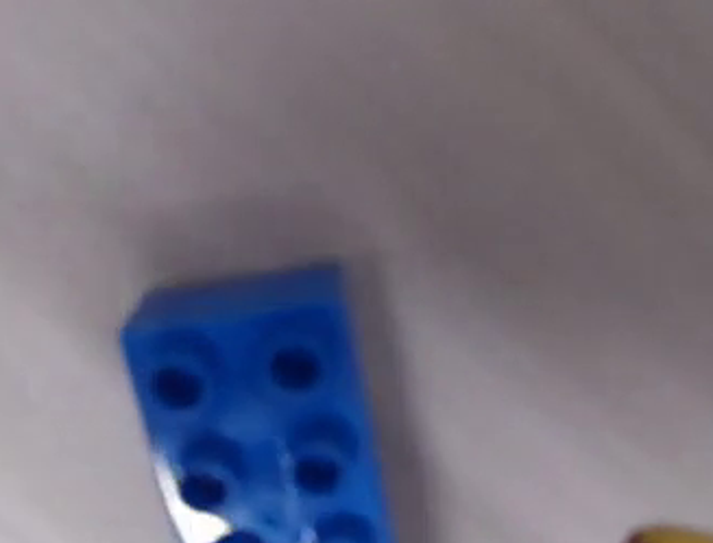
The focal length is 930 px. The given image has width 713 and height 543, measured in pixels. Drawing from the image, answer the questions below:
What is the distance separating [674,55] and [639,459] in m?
0.068

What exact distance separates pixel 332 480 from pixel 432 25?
0.067 meters

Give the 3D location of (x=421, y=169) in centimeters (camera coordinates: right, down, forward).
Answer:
(1.0, -1.5, 13.7)

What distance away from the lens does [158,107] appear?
133 millimetres

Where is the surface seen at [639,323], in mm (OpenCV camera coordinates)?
(46, 9, 144)

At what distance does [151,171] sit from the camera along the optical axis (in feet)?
0.446

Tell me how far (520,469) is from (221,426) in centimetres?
5.4

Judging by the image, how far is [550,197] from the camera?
138 millimetres

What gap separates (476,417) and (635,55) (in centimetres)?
6.2

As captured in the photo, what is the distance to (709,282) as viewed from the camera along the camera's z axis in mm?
143

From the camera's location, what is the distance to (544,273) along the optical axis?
5.57 inches

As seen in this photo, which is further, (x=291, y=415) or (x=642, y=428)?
(x=642, y=428)

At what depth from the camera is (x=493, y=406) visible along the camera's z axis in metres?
0.147

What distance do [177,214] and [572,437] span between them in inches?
2.93

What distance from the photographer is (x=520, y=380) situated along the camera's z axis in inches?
5.76

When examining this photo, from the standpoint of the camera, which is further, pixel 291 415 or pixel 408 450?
pixel 408 450

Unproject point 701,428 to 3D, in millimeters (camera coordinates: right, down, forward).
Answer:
(60, 29, 150)

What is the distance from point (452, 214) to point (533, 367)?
0.095ft

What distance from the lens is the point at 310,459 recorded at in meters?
0.128

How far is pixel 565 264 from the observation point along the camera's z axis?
141mm
